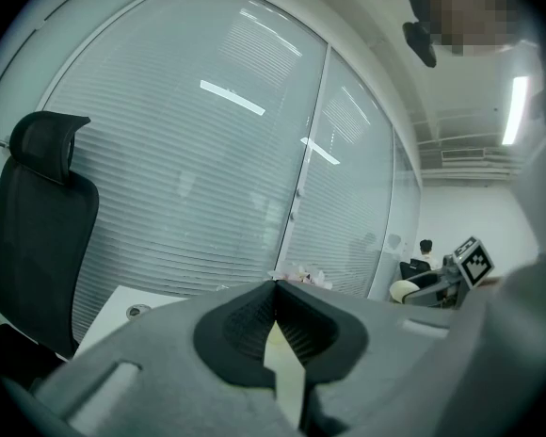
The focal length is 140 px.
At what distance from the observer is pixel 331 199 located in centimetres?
66.7

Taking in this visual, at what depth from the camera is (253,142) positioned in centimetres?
45.6

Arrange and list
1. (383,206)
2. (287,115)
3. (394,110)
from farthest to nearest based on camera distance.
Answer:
(394,110) → (383,206) → (287,115)

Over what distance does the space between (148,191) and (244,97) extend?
44.6 centimetres

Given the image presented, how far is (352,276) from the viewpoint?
0.876 metres

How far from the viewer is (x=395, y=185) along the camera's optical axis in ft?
3.840

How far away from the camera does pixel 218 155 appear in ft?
1.349

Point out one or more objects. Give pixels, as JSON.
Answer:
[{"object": "black chair", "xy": [41, 228]}]

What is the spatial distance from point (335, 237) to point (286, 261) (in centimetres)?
32.1

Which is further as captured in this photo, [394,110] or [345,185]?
[394,110]

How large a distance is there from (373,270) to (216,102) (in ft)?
5.076

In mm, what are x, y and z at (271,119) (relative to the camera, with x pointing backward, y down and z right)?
(-474, -379, -8)

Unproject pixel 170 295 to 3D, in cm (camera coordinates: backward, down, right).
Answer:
(-37.5, 24.9, -33.1)

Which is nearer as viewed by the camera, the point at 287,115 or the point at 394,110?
the point at 287,115

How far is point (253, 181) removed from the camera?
0.476m

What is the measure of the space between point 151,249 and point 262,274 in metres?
0.387

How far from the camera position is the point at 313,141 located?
572 millimetres

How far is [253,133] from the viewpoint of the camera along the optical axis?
452 millimetres
